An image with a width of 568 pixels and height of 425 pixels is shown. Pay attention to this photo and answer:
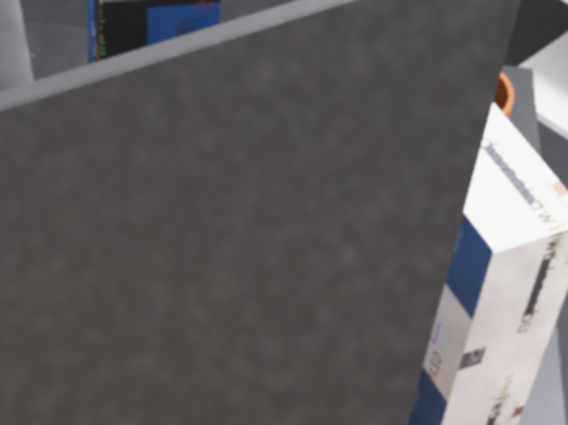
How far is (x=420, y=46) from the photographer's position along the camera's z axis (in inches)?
19.87

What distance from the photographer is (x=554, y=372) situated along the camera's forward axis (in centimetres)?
91.6

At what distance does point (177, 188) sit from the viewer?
1.600ft

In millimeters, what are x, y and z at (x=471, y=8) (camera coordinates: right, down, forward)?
(66, -72, 505)

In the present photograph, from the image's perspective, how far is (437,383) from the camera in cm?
78.3

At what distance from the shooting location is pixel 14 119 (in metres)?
0.424

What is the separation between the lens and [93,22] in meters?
0.881

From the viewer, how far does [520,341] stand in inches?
30.06

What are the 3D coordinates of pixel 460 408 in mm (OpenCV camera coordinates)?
(98, 110, 788)

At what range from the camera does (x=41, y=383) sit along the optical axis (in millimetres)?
525

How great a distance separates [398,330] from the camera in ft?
2.097
